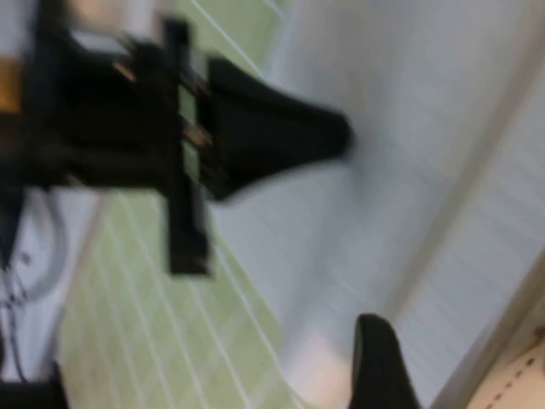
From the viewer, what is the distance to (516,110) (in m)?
0.203

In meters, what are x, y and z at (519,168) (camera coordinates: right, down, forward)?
(0.097, -0.018, 0.203)

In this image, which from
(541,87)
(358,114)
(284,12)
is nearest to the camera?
(541,87)

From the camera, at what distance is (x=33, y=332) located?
707 millimetres

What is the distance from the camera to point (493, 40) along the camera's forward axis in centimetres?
19.8

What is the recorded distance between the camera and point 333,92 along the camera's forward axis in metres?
0.278

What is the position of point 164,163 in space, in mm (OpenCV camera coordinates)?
(-46, -23, 226)

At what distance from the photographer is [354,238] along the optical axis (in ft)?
0.815

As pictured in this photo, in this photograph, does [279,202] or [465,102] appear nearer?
[465,102]

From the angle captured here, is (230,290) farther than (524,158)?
Yes

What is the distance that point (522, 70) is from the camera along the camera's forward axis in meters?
0.199

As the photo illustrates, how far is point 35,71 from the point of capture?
221 mm

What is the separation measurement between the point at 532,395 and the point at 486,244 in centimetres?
5.8

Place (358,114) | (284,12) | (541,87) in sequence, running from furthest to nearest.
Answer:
(284,12), (358,114), (541,87)

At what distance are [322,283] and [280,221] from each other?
0.177ft

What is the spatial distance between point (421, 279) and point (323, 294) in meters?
0.053

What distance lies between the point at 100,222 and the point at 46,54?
0.383 meters

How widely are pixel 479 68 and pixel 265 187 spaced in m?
0.154

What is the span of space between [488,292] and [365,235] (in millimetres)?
59

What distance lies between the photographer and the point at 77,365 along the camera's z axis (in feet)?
1.866

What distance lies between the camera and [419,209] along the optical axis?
224mm

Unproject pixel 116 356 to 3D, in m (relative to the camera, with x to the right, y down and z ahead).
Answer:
(-0.149, 0.136, 0.502)

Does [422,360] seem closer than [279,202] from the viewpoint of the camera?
Yes
